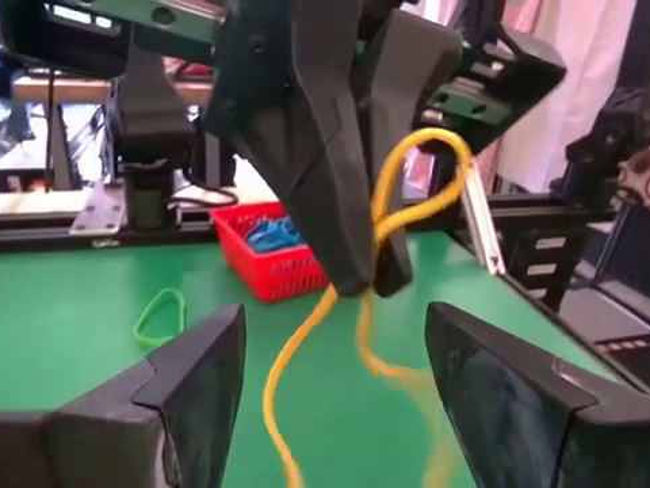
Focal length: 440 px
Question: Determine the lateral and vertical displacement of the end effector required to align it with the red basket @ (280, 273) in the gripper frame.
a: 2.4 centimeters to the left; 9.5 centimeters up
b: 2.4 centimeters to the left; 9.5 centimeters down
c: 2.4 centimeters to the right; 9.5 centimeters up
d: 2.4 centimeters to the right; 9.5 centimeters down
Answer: b

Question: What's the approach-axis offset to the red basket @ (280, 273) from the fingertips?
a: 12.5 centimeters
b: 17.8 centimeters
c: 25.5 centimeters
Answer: c

